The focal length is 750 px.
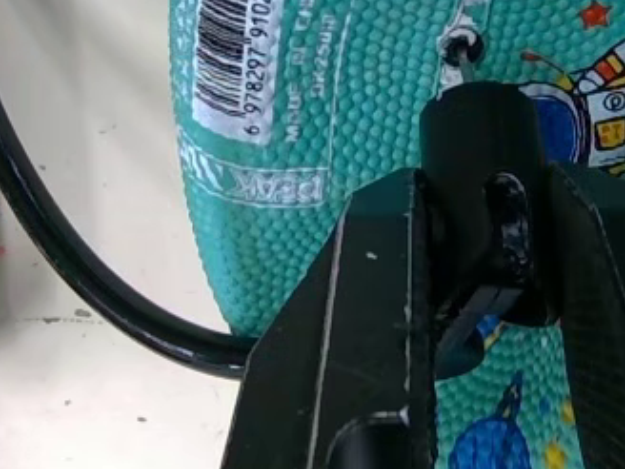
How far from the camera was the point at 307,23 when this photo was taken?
0.350ft

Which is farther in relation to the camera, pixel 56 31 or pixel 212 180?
pixel 56 31

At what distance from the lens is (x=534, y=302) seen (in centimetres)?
9.2

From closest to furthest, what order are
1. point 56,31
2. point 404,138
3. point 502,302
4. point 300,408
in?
1. point 300,408
2. point 502,302
3. point 404,138
4. point 56,31

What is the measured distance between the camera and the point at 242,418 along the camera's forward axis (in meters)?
0.066

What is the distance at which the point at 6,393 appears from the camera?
22.5 cm

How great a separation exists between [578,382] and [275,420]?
0.040m

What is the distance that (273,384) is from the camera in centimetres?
6.7

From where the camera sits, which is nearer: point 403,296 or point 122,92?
point 403,296

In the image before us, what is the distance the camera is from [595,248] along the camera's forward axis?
77mm

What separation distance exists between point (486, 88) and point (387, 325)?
0.155 feet

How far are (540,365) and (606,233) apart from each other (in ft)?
0.144

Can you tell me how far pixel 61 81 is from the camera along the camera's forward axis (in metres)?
0.193

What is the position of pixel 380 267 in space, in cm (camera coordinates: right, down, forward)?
(0.7, 0.3, 7.4)

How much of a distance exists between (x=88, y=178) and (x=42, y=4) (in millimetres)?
45

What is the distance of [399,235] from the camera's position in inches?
3.11

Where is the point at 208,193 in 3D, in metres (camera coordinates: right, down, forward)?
(-0.017, -0.007, 0.125)

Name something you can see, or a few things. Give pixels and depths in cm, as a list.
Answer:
- white barcode label (271, 27): 10.8 cm
